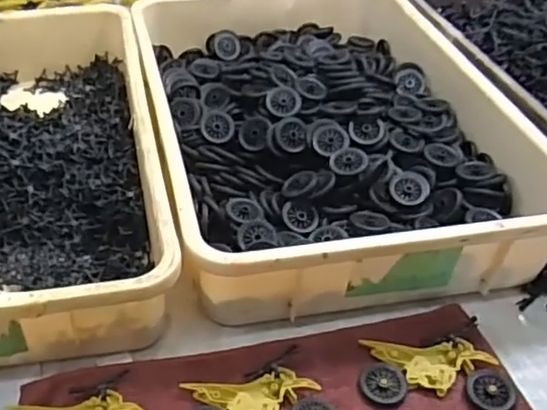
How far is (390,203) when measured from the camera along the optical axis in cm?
63.3

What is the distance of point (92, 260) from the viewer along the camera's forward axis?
56.6 cm

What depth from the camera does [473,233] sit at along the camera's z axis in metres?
0.520

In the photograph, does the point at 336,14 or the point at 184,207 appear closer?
the point at 184,207

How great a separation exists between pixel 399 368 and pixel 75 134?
40.5 centimetres

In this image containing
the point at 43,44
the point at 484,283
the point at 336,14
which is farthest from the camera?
the point at 336,14

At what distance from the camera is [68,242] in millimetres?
584

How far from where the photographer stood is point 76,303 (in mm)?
431

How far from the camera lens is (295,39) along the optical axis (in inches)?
34.67

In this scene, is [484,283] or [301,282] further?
[484,283]

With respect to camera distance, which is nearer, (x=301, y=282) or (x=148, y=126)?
(x=301, y=282)

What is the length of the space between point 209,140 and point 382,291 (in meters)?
0.247

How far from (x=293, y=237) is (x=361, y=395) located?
164mm

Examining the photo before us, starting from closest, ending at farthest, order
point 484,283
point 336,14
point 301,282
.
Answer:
1. point 301,282
2. point 484,283
3. point 336,14

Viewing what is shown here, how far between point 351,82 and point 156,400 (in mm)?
419

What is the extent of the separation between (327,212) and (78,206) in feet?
0.821

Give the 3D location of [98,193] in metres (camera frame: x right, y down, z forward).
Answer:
(-0.176, -0.010, 0.594)

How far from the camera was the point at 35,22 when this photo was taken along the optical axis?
2.629ft

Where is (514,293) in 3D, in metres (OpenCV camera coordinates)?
(0.221, 0.087, 0.601)

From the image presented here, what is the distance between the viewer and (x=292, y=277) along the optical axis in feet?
1.651

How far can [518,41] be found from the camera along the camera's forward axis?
0.823m

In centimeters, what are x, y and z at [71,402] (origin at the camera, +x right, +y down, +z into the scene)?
(-15.9, 15.5, 44.8)

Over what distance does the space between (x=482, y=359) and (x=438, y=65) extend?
38.4 cm
